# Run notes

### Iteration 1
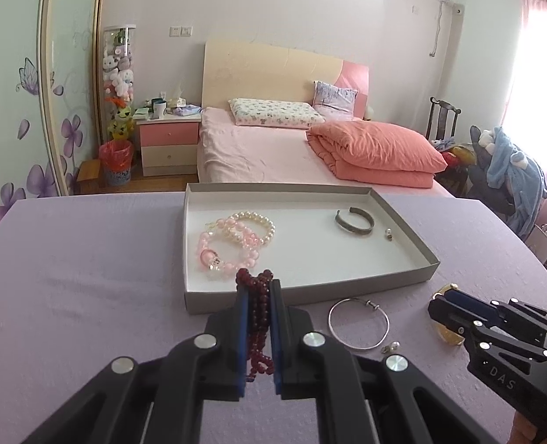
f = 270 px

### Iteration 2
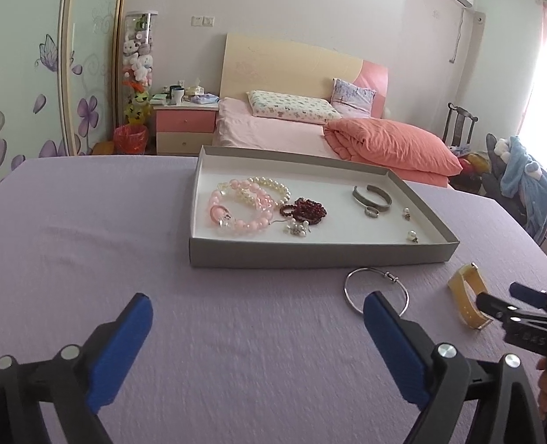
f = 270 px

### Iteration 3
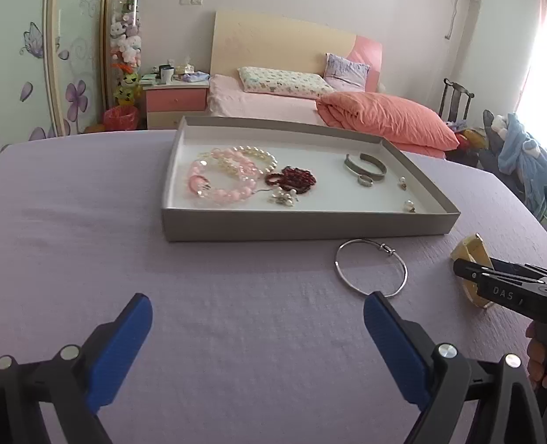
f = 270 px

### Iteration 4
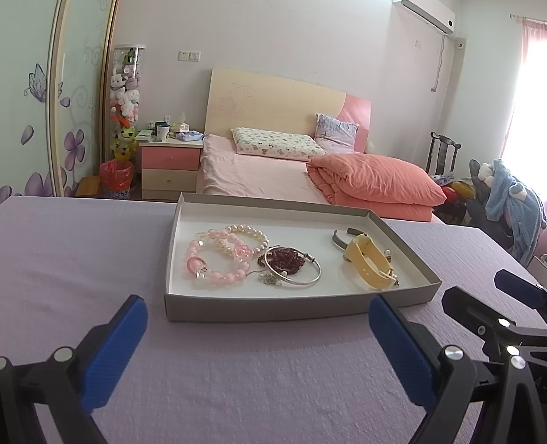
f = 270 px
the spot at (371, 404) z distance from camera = 177 millimeters
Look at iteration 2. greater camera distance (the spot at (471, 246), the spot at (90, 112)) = The spot at (90, 112)
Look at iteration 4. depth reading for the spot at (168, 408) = 146 millimeters
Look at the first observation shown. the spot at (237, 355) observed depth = 69 millimeters
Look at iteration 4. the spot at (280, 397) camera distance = 176 millimeters
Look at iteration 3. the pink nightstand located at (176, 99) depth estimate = 1656 millimeters
